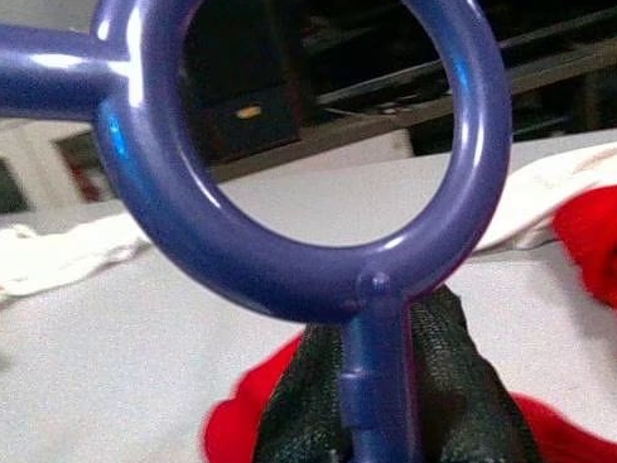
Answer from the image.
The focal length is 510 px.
Find the depth of the spot at (90, 415).
34.2 centimetres
Between the spot at (153, 236) and the spot at (584, 207), how much farther out is the latter?
26.4 centimetres
how far the spot at (584, 207) from the spot at (589, 356)
10.9 centimetres
